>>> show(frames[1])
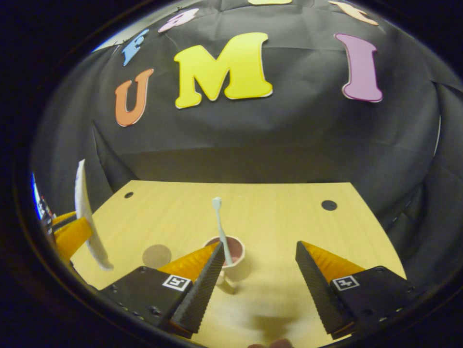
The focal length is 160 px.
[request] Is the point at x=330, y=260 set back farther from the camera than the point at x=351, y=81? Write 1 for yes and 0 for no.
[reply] 0
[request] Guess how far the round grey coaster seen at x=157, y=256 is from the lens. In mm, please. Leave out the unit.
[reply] 314
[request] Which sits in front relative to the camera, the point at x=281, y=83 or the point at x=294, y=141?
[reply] point at x=281, y=83
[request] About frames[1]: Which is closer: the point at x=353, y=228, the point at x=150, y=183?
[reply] point at x=353, y=228
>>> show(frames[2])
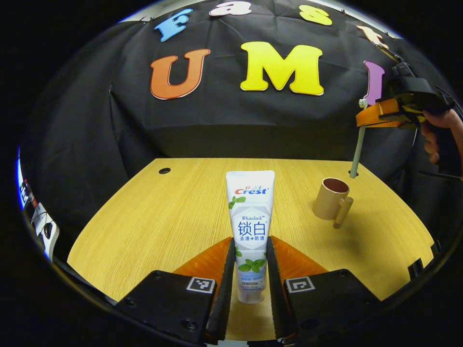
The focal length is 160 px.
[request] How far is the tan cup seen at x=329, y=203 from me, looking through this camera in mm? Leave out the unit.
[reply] 304
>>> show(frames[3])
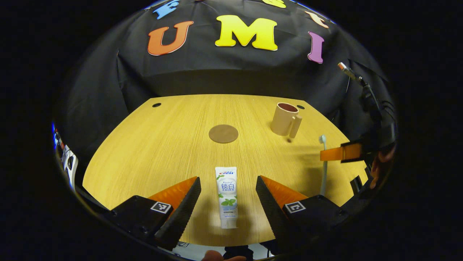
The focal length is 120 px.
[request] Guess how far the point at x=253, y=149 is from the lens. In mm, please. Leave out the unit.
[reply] 297
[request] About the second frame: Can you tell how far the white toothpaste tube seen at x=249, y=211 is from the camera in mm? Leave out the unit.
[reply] 122
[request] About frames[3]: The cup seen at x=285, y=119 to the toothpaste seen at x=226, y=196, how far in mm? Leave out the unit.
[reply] 274
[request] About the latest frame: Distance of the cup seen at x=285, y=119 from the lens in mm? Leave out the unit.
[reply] 310
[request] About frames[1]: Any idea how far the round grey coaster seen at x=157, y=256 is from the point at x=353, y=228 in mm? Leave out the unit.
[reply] 529
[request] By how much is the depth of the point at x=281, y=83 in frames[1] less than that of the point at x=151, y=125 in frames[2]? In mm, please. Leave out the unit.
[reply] 227
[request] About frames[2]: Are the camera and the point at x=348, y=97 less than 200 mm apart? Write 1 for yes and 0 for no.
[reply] 0
